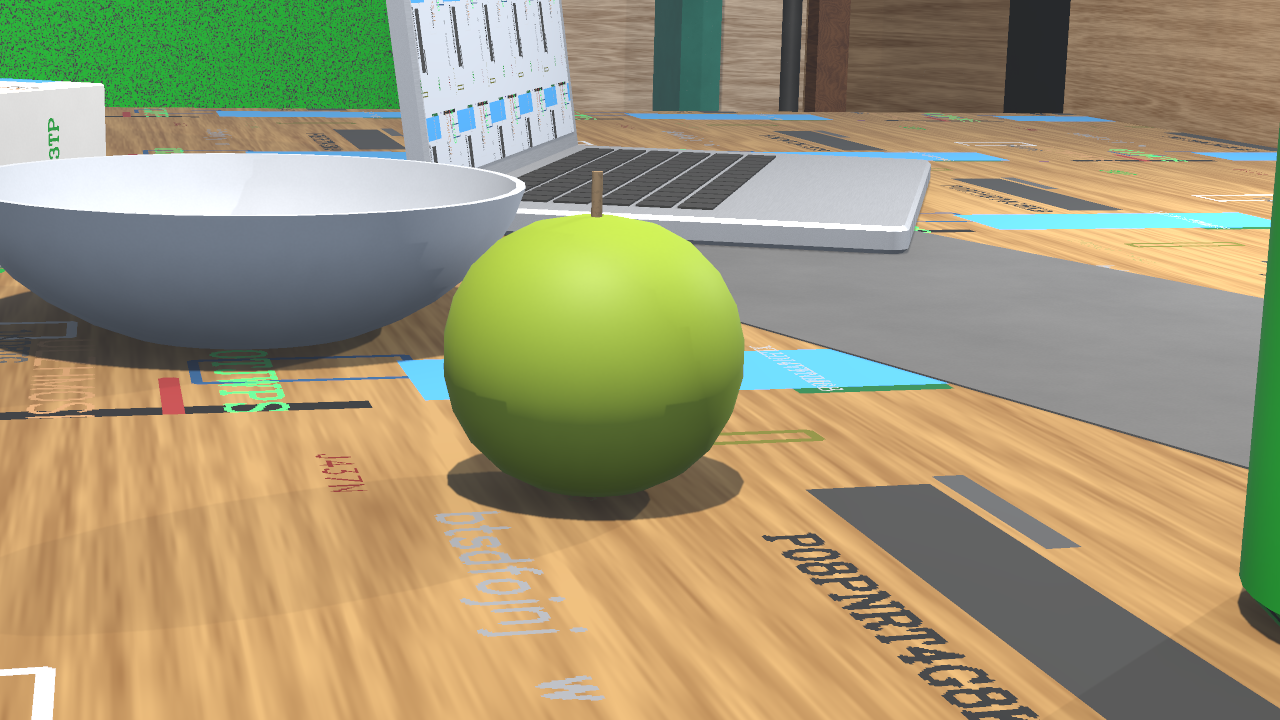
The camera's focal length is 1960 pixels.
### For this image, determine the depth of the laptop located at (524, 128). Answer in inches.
41.2 in

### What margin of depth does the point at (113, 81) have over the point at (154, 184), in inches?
93.7 in

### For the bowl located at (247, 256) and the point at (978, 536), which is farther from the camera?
the bowl located at (247, 256)

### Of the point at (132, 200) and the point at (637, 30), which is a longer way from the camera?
the point at (637, 30)

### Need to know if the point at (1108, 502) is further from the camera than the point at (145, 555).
yes

